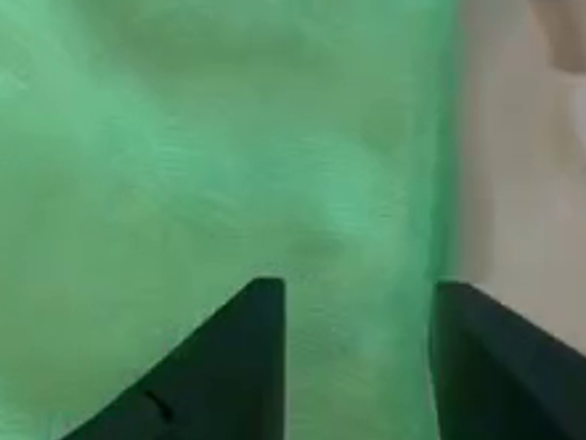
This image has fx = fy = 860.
**Estimate the distance from the camera to the spot at pixel [117, 139]. In centimeters, please. Tell me briefly.**
17.2 cm or so.

**Checking: how far is the spot at pixel [460, 361] from my camera right now (centimeters)? Tell me briefly.**
Depth: 9.3 cm.

**Estimate how far from the lens the spot at pixel [290, 261] is. In centimeters, please. Tell me briefly.**
16.9 cm, roughly.

**From this vantage point, how far off is the spot at pixel [221, 33] (centimeters)? Tell me briefly.**
Roughly 19.2 cm from the viewpoint.

**What's the distance between the spot at pixel [128, 422] and the spot at pixel [460, 361] (centimeters)? Answer in a sentence.**
They're about 4.0 cm apart.

**Which one is more distant from the lens: the spot at pixel [282, 102] or the spot at pixel [128, 422]? Answer in a sentence.**
The spot at pixel [282, 102] is farther.

